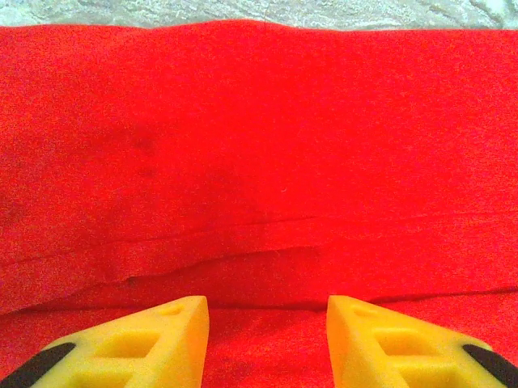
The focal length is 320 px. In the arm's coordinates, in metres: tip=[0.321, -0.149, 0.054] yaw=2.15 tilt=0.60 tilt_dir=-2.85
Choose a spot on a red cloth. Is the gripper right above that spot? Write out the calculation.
Red cloth: pixel (248, 165)
Going straight down, the gripper lands at: (250, 291)
Offset right in the picture: about -0.001 m
Offset up in the picture: about 0.051 m
Picture right, in the arm's axes = (cos(yaw), sin(yaw)) = (cos(2.15), sin(2.15)) = (-0.547, 0.837)
Picture up, in the arm's axes = (-sin(yaw), cos(yaw)) = (-0.837, -0.547)
Move = offset right * picture right + offset up * picture up = -0.001 * (-0.547, 0.837) + 0.051 * (-0.837, -0.547) = (-0.042, -0.029) m
Target = tip + move = (0.321, -0.149) + (-0.042, -0.029) = (0.279, -0.178) m
Length of the move = sqrt((-0.042)^2 + (-0.029)^2) = 0.051 m
Lined up (within 0.02 m)? 0.051 >= 0.02, so no
